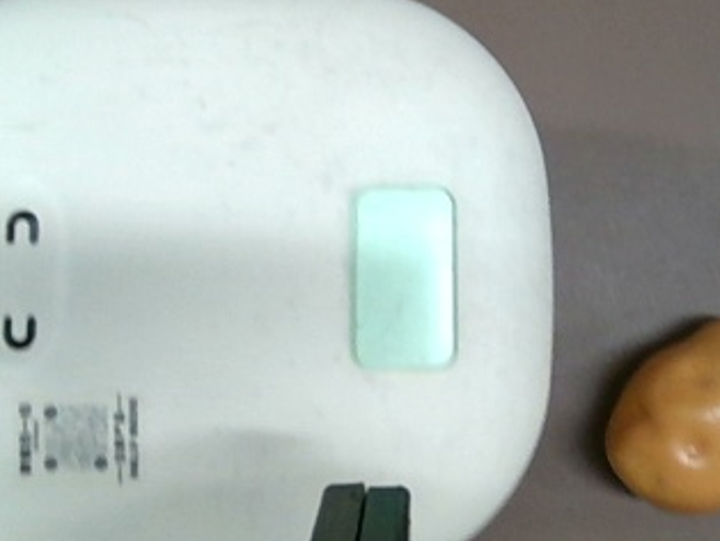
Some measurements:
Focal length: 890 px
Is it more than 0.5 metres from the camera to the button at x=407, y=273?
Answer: No.
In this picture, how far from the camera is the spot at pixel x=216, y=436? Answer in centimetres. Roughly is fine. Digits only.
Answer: 22
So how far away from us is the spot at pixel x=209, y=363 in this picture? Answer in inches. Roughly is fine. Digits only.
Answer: 9
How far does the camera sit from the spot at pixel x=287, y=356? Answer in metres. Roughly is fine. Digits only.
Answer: 0.22
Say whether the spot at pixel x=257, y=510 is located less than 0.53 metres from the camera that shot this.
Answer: Yes.
